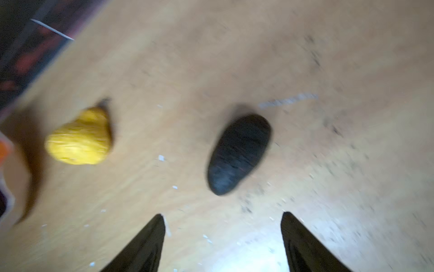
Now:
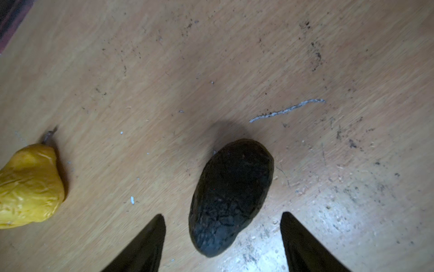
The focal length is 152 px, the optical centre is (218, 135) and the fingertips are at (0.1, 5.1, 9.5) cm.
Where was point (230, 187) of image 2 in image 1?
[239, 140]
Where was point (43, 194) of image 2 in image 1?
[100, 142]
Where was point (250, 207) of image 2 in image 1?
[253, 156]
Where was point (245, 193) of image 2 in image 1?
[250, 144]
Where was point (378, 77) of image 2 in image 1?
[360, 82]
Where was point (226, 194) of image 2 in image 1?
[236, 145]
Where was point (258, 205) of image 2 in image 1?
[258, 157]
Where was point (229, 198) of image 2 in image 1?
[238, 147]
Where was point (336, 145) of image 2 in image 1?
[322, 130]
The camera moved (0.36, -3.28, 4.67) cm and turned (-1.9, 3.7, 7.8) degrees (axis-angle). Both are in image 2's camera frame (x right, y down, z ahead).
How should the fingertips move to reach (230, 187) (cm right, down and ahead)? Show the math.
In image 1: (239, 140)
Lens distortion: small
Without the rotation = (239, 140) rotated by (1.9, -3.7, -7.8) degrees = (229, 133)
Parallax in y = 133 − 187 = -54 px
Pixels from centre = 133 − 135 = -2 px
Depth = (focal length × move down − pixels from centre × move ahead) ÷ parallax = (152 × (-3.28) − (-2) × 4.67) ÷ (-54) = (-498.56 − (-9.34)) ÷ (-54) = -489.22 ÷ (-54) = 9.1 cm
Right of the camera ≈ 0.7 cm
Down from the camera ≈ 2.9 cm
From the fingertips = (right, down, depth) − fingertips = (0.7, 2.9, 9.1) − (0.1, 5.1, 9.5) = (0.6, -2.2, -0.4) cm
Between the fingers? no
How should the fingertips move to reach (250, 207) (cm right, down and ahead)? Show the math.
In image 1: (253, 156)
Lens distortion: small
Without the rotation = (253, 156) rotated by (1.9, -3.7, -7.8) degrees = (245, 146)
Parallax in y = 146 − 207 = -61 px
Pixels from centre = 146 − 135 = 11 px
Depth = (focal length × move down − pixels from centre × move ahead) ÷ parallax = (152 × (-3.28) − 11 × 4.67) ÷ (-61) = (-498.56 − 51.37) ÷ (-61) = -549.93 ÷ (-61) = 9.0 cm
Right of the camera ≈ 1.9 cm
Down from the camera ≈ 4.0 cm
From the fingertips = (right, down, depth) − fingertips = (1.9, 4.0, 9.0) − (0.1, 5.1, 9.5) = (1.8, -1.1, -0.5) cm
Between the fingers? maybe
